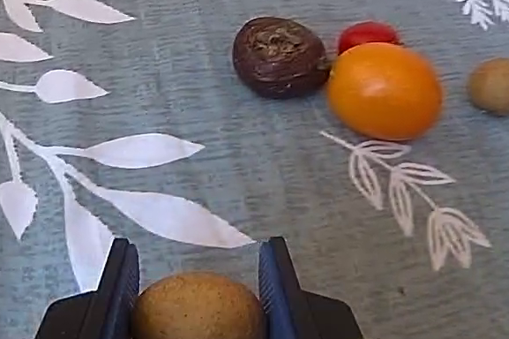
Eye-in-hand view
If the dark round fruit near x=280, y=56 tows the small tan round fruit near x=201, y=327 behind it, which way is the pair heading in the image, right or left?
right
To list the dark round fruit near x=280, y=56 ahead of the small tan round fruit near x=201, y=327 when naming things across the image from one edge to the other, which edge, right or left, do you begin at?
right
